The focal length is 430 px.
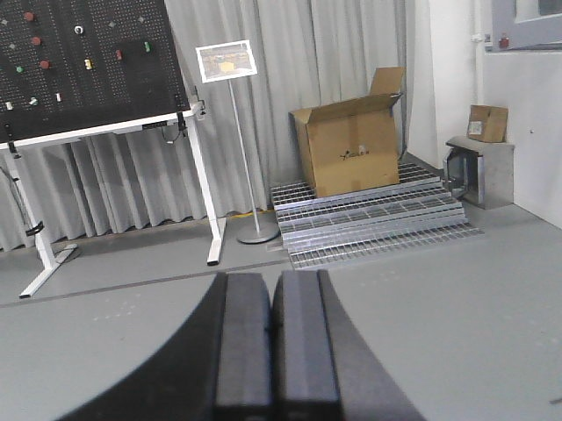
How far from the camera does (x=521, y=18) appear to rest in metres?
1.753

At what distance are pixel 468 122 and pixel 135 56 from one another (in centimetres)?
194.0

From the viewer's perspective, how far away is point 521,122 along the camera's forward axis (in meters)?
2.333

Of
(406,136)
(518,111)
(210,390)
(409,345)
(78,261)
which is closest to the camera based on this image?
(210,390)

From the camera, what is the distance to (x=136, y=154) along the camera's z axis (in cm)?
290.7

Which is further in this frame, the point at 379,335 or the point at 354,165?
the point at 354,165

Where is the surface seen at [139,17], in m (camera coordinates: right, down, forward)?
(-0.627, -0.828, 2.084)

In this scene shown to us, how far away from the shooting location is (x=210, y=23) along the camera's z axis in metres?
2.731

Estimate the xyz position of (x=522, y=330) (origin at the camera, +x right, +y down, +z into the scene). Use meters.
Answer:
(0.871, 0.486, 1.517)

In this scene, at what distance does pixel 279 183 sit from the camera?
123.41 inches

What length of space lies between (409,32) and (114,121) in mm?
1914

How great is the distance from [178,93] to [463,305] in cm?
160.5

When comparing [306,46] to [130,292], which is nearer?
[130,292]

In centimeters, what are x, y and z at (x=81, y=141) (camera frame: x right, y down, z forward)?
(-125.1, -32.3, 288.1)

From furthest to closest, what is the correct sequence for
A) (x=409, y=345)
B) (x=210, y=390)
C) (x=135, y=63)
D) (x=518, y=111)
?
(x=518, y=111)
(x=135, y=63)
(x=409, y=345)
(x=210, y=390)

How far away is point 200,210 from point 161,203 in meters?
0.281

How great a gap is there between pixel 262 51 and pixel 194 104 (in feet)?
2.385

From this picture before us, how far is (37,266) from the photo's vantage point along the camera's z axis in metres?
2.788

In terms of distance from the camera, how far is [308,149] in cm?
250.2

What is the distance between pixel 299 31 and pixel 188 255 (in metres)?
1.602

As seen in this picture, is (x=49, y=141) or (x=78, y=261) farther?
(x=78, y=261)

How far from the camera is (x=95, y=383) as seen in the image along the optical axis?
5.260 feet

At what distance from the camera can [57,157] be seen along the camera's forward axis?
2.935m
